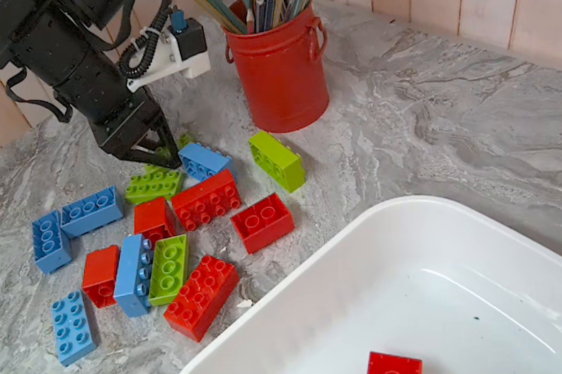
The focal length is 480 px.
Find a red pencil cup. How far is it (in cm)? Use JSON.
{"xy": [277, 57], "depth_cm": 46.7}
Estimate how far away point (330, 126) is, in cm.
51.3
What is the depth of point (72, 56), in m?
0.42
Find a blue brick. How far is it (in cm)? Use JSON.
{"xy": [135, 254], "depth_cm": 43.0}
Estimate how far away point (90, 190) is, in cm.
56.9
